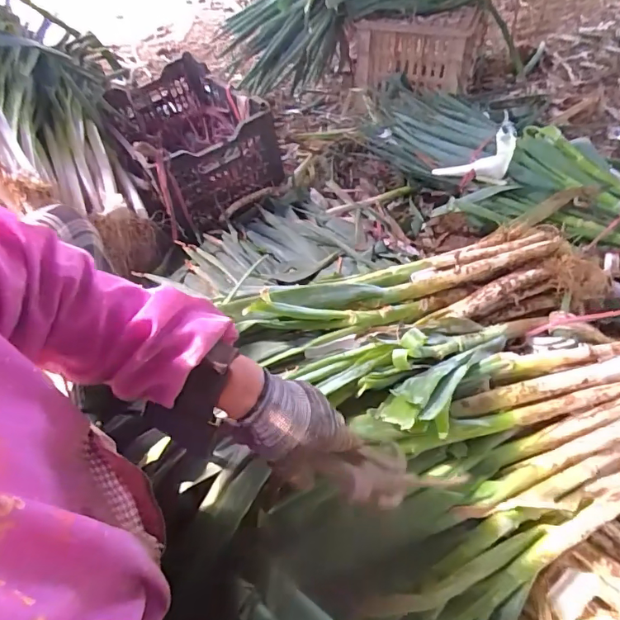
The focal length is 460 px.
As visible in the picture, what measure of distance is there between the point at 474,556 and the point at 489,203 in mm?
779

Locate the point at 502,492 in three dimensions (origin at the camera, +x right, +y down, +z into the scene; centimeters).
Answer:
(25.1, 23.9, 60.5)

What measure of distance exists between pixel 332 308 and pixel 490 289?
0.283m

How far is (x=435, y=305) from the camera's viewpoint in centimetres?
79.9

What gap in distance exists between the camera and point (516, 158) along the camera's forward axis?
1087mm

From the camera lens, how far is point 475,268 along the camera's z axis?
0.829 metres

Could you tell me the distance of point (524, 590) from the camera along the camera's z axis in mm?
583

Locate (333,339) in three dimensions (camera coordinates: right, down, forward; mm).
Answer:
(35, 46, 708)

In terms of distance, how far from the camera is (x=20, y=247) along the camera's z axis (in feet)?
1.119

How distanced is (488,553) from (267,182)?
0.974 metres

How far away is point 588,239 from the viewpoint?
1.030m

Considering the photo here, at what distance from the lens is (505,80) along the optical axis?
1612 mm

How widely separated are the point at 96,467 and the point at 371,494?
269 millimetres

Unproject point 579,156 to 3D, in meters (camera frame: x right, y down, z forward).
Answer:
(0.583, -0.332, 1.026)

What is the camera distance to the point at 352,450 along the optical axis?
48.4cm

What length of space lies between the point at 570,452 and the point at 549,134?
0.760 metres

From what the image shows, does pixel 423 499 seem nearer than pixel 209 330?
No

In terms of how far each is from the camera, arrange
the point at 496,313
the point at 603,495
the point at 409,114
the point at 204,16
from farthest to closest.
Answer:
the point at 204,16 → the point at 409,114 → the point at 496,313 → the point at 603,495

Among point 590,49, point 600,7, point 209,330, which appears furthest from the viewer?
point 600,7

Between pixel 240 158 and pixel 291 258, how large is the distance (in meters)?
0.305

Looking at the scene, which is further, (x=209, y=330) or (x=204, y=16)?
(x=204, y=16)

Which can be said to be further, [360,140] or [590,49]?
[590,49]

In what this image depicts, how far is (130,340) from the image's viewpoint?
1.239ft
